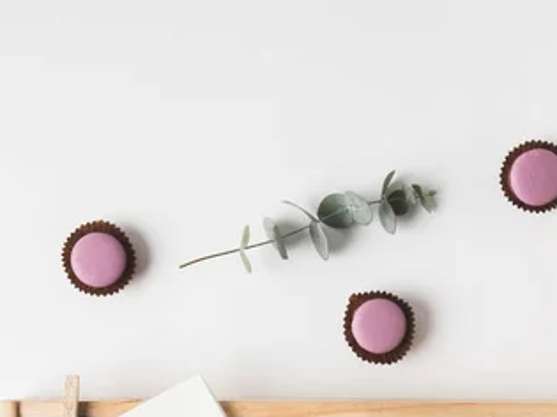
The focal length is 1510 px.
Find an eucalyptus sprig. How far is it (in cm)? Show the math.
Location: (335, 218)
Opposite edges: (181, 265), (434, 189)
Apparent size = sqrt((434 - 181)^2 + (265 - 189)^2) = 264 px
Physical size ≈ 18.9 cm
Distance from the camera = focal length * physical size / apparent size = 1510 * 18.9 / 264 = 108.1 cm
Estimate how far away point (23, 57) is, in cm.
110.2
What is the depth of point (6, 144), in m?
1.104
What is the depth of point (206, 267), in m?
1.097
